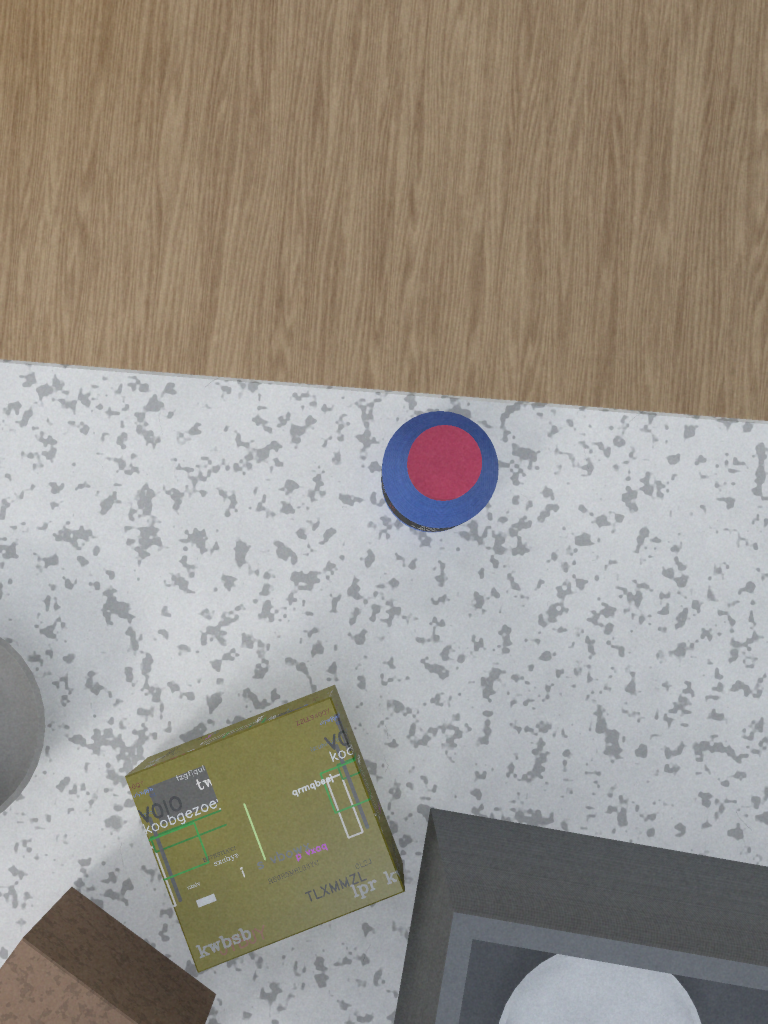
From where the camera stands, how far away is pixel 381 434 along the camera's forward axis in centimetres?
57.1

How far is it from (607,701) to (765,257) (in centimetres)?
80.7

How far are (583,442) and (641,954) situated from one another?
259 millimetres

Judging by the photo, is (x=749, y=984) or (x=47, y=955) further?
(x=47, y=955)

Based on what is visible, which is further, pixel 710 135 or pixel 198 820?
pixel 710 135

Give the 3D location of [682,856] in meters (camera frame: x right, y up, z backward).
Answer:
(0.144, -0.166, -0.551)

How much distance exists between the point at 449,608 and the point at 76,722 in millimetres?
192

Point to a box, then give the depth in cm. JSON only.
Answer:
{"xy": [266, 828], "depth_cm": 50.9}

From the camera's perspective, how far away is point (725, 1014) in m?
0.56

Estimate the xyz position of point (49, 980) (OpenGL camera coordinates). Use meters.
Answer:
(-0.141, -0.197, -0.480)

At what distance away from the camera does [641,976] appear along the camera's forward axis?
54.5cm

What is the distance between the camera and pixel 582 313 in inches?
47.91

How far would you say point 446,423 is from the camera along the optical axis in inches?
19.01

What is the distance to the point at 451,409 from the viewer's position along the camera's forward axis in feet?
1.88

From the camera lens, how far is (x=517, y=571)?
0.57 m

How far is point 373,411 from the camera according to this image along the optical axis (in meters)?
0.57

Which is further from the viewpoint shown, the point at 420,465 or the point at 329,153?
the point at 329,153

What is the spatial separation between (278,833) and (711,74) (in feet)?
3.37
